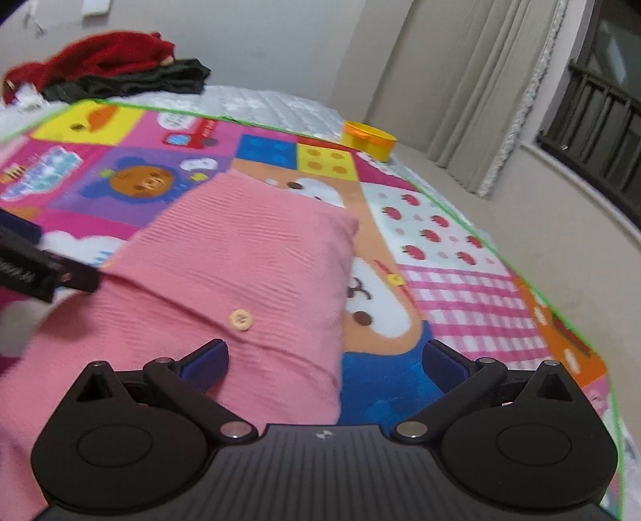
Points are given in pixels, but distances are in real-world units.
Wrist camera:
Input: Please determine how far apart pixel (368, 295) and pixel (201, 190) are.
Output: 17.3 cm
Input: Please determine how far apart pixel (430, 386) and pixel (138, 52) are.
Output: 108.2 cm
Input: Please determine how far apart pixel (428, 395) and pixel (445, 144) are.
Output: 155.9 cm
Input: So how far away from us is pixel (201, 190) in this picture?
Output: 23.1 cm
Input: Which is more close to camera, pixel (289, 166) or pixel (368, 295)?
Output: Pixel (368, 295)
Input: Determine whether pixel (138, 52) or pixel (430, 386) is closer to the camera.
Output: Pixel (430, 386)
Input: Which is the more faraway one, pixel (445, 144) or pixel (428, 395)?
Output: Pixel (445, 144)
